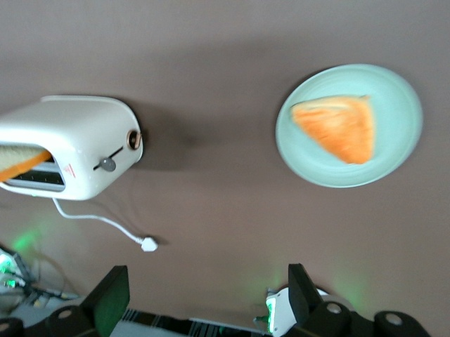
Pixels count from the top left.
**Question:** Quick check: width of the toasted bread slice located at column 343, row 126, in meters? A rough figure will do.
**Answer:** About 0.10 metres.

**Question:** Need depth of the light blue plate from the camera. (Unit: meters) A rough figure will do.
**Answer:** It's roughly 0.39 metres from the lens.

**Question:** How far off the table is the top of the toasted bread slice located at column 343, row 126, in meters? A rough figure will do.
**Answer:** It reaches 0.04 metres.

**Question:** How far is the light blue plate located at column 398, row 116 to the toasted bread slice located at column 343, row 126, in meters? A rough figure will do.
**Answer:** The distance is about 0.08 metres.

